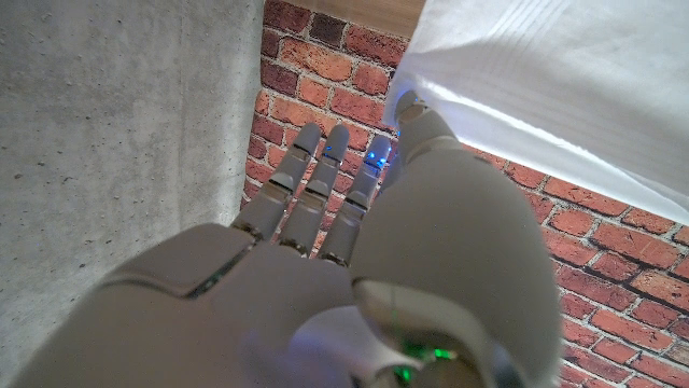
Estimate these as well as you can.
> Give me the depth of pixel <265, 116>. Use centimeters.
About 70 centimeters from the camera.
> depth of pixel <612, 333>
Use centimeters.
About 66 centimeters from the camera.
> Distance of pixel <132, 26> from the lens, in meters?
Looks like 0.43 meters.
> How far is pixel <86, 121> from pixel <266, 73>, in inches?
Straight line: 15 inches.
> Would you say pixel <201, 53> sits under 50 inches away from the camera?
yes
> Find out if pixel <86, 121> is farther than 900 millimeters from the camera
no
